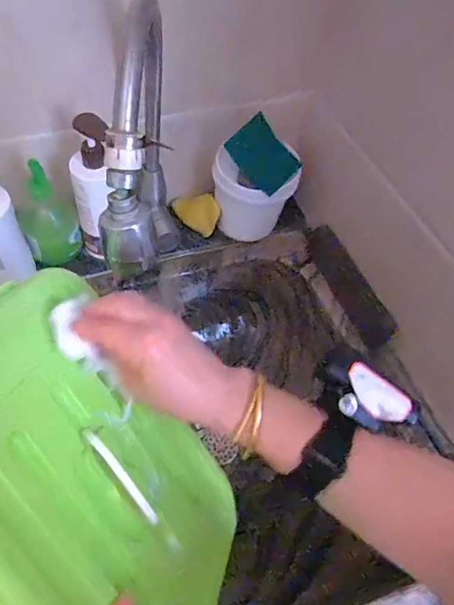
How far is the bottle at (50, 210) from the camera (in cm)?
62.5
